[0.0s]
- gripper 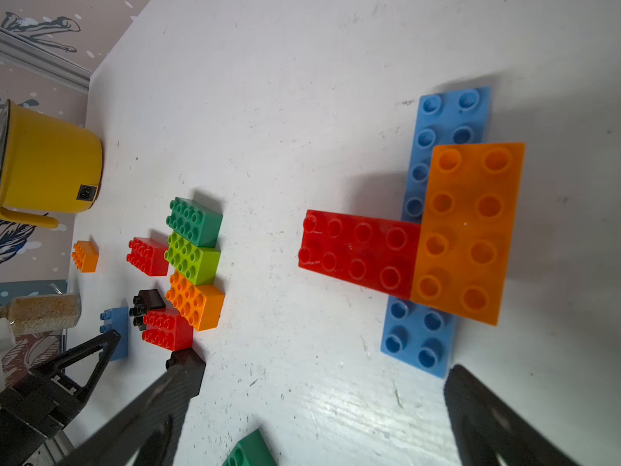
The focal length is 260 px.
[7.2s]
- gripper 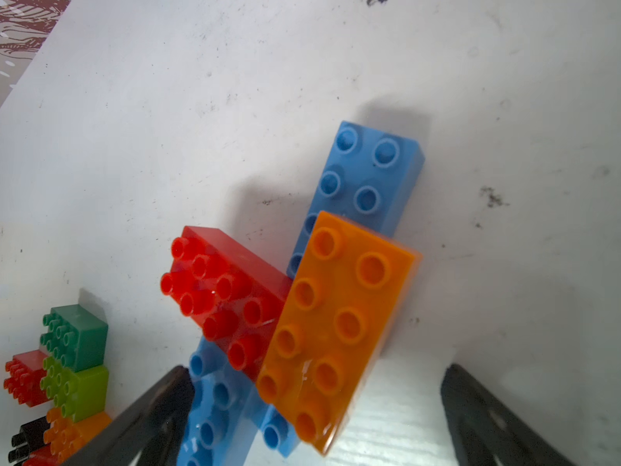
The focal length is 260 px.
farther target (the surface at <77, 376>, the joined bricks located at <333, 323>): surface at <77, 376>
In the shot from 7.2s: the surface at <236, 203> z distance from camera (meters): 0.16
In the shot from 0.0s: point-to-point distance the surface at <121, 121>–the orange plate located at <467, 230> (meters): 0.57
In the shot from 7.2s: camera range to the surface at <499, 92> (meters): 0.09
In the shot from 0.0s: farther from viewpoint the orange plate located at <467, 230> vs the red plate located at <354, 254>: red plate
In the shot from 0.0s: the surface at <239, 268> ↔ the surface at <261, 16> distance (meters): 0.23
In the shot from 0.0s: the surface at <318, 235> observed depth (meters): 0.14
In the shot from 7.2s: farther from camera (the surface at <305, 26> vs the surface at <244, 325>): surface at <305, 26>
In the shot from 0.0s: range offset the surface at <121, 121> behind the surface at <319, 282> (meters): 0.28
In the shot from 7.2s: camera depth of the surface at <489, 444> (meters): 0.07
